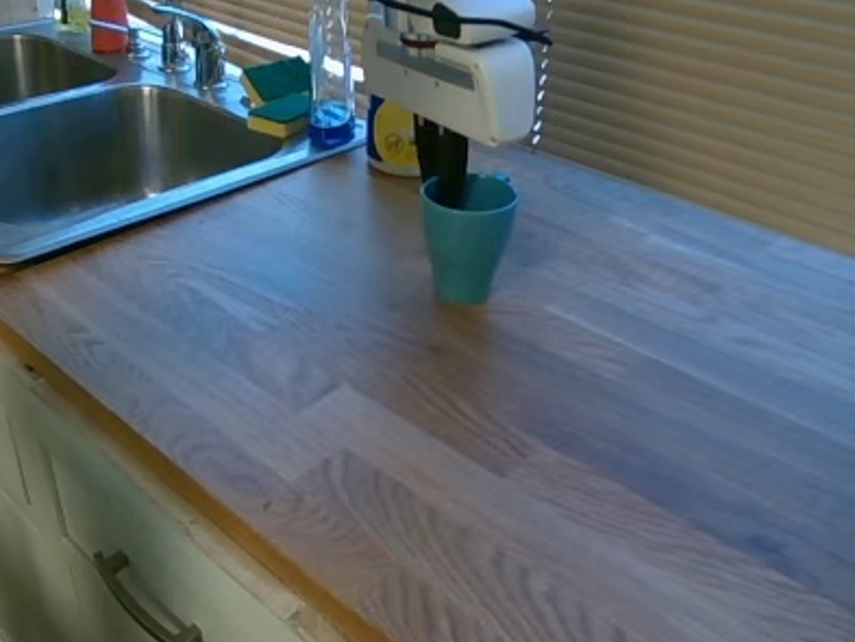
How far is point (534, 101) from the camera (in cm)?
63.3
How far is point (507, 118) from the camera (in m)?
0.63
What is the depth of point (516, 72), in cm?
61.8
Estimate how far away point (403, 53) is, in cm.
71.4
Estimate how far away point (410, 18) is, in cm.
64.3
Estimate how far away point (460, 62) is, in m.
0.64
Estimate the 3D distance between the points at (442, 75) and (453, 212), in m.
0.13
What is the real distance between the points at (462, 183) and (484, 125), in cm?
10.3
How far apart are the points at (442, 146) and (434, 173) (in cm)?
3.6
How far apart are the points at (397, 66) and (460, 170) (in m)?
0.10
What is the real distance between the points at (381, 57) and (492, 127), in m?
0.16
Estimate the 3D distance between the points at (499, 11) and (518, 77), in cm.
4.8
